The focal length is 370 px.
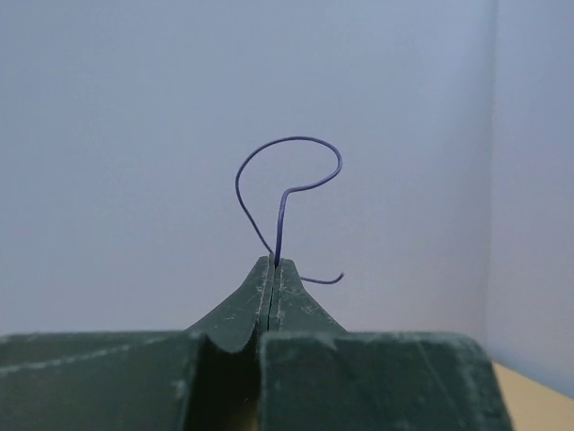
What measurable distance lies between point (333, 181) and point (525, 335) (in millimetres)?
678

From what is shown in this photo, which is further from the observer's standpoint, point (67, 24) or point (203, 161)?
point (203, 161)

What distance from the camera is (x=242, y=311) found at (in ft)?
0.294

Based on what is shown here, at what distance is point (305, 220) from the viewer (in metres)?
0.554

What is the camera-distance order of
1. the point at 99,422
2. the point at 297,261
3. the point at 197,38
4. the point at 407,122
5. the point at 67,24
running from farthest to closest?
the point at 407,122
the point at 297,261
the point at 197,38
the point at 67,24
the point at 99,422

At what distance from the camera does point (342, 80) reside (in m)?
0.543

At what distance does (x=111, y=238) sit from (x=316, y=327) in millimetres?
380

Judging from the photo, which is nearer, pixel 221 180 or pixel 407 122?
pixel 221 180

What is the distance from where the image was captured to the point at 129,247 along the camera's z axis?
1.363 feet

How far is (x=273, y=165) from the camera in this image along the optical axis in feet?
1.652

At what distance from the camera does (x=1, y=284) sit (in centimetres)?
35.6

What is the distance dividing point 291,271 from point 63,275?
1.163ft

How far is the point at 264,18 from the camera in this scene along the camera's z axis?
0.457 metres

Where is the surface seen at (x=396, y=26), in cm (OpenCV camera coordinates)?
(17.5, -30.0, 58.6)

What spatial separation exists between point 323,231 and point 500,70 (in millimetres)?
538

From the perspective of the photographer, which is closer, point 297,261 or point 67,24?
point 67,24

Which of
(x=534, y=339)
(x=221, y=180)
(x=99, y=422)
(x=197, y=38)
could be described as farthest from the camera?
(x=534, y=339)

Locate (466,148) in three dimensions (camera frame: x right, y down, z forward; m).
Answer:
(0.374, -0.140, 0.763)

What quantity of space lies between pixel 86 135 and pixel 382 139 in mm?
440

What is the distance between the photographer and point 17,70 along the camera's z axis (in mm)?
335

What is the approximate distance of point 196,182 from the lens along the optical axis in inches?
17.44

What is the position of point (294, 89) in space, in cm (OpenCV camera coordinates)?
(1.1, -16.9, 49.9)

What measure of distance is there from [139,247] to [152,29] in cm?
23.6
